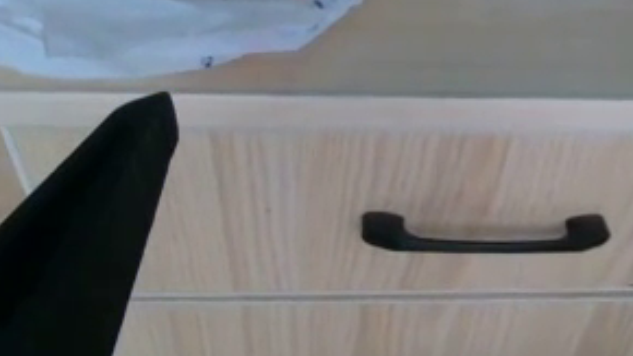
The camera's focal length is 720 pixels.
What's nearer the camera in this picture, point [134, 206] or point [442, 132]?
[A] point [134, 206] [B] point [442, 132]
Answer: A
What distance is there between point [134, 206] and point [457, 241]?
[A] 43 centimetres [B] 27 centimetres
Answer: B
Point [409, 311] vs point [457, 241], which is nearer the lens?
[A] point [409, 311] [B] point [457, 241]
Answer: B
farther from camera: point [199, 125] than point [171, 352]?
[A] Yes [B] No
Answer: B
Estimate how far from the lens point [389, 215] is.
[A] 37 centimetres [B] 59 centimetres
Answer: A
Distance, point [389, 215] to point [199, 125]?
[A] 21 centimetres [B] 11 centimetres
Answer: B
Between point [442, 132] and point [409, 311], how far is it?
[A] 14 centimetres [B] 97 centimetres [C] 51 centimetres [D] 27 centimetres
Answer: A
